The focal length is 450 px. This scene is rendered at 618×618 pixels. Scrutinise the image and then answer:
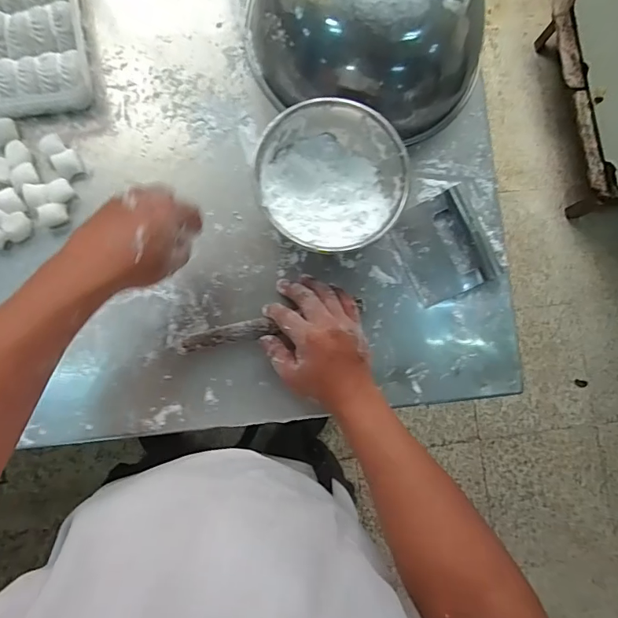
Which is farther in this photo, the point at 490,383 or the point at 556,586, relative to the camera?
the point at 556,586

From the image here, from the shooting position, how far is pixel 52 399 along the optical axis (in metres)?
0.510

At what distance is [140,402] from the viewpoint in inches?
20.60

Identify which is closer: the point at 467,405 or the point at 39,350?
the point at 39,350

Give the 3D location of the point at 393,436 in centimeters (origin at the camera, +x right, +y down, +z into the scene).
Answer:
(8.5, 12.8, 45.1)

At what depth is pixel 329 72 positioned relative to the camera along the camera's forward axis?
575 millimetres

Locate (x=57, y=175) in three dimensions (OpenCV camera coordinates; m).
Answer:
(-0.301, -0.159, 0.538)

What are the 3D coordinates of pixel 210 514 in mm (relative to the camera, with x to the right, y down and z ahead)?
(-68, 142, 310)

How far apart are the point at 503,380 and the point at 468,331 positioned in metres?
0.073

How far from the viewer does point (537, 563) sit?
56.04 inches

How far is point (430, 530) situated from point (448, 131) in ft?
1.574

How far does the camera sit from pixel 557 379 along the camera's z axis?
150.7cm

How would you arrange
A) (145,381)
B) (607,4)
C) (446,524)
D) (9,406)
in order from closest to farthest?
(9,406) < (446,524) < (145,381) < (607,4)

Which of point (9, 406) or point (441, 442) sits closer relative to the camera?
point (9, 406)

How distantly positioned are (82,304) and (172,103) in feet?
1.086

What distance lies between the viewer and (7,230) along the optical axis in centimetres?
51.0

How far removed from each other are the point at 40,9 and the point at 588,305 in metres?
1.661

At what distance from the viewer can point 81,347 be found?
517 millimetres

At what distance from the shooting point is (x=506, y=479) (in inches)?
56.82

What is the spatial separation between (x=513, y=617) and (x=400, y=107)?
54.9 centimetres

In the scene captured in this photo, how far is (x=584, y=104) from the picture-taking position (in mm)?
1438

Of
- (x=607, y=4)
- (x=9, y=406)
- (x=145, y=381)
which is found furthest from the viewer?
(x=607, y=4)

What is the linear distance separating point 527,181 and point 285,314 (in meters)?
1.434
